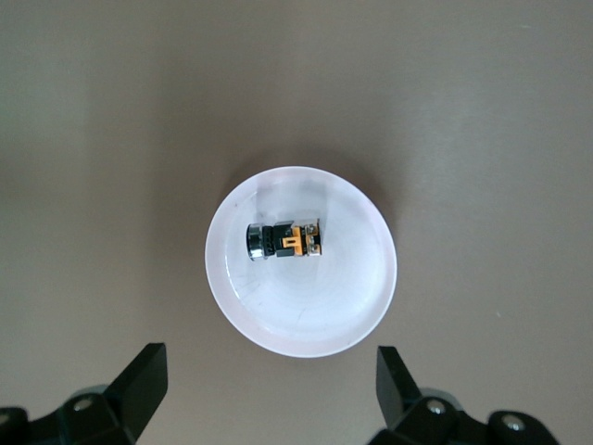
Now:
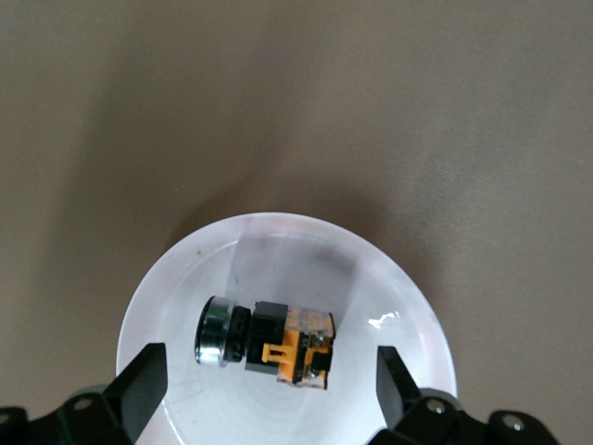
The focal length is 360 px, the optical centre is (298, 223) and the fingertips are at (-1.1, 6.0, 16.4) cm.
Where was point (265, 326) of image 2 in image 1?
[281, 230]
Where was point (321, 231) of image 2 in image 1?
[301, 172]
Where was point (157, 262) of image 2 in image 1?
[214, 218]
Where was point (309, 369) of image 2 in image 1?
[310, 246]
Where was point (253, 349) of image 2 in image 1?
[277, 242]
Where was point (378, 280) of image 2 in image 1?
[340, 192]
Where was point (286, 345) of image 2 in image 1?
[295, 236]
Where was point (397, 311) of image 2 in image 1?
[353, 206]
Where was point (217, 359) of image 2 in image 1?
[261, 254]
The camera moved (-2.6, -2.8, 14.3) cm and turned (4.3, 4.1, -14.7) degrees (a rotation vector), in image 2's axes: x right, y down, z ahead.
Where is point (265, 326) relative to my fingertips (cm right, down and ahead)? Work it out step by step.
In image 1: (281, 230)
Lens distortion: small
With the camera's turn undone = (281, 230) rotated by (-4.3, -4.1, 14.7) degrees = (250, 249)
Shift in y = 249 - 326 = -77 px
Pixels from centre = 249 - 223 = 26 px
Depth = (focal length * move down - pixels from centre * move ahead) / shift = (360 * (-2.8) - 26 * 14.3) / (-77) = (-1008 - 371.8) / (-77) = -1379.8 / (-77) = 17.9 cm
Right of the camera = (x - centre x) * depth / focal length = (265 - 298) * 17.9 / 360 = -1.6 cm
Down from the camera = (y - centre y) * depth / focal length = (326 - 223) * 17.9 / 360 = 5.1 cm
From the fingertips = (right, down, depth) - fingertips = (-1.6, 5.1, 17.9) - (-1.1, 6.0, 16.4) = (-0.5, -0.9, 1.5) cm
If I closed now, would that point be between the fingertips? no
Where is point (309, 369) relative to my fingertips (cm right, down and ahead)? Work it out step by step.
In image 1: (310, 246)
Lens distortion: small
With the camera's turn undone = (310, 246) rotated by (-4.3, -4.1, 14.7) degrees = (275, 272)
Shift in y = 272 - 369 = -97 px
Pixels from centre = 272 - 223 = 49 px
Depth = (focal length * move down - pixels from centre * move ahead) / shift = (360 * (-2.8) - 49 * 14.3) / (-97) = (-1008 - 700.7) / (-97) = -1708.7 / (-97) = 17.6 cm
Right of the camera = (x - centre x) * depth / focal length = (309 - 298) * 17.6 / 360 = 0.5 cm
Down from the camera = (y - centre y) * depth / focal length = (369 - 223) * 17.6 / 360 = 7.1 cm
From the fingertips = (right, down, depth) - fingertips = (0.5, 7.1, 17.6) - (-1.1, 6.0, 16.4) = (1.6, 1.1, 1.2) cm
If I closed now, would that point be between the fingertips? maybe
